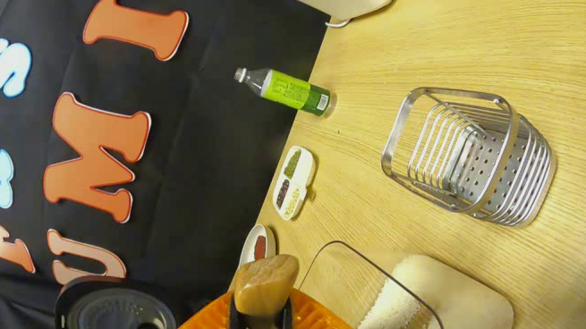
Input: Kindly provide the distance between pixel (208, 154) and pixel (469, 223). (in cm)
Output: 69.0
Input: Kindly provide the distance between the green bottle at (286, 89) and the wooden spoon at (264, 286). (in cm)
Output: 47.0
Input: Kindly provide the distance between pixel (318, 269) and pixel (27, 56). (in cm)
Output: 101.6
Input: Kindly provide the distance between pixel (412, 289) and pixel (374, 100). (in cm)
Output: 32.6
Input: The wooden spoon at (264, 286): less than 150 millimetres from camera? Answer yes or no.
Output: Yes.
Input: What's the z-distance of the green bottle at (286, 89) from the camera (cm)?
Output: 52.2
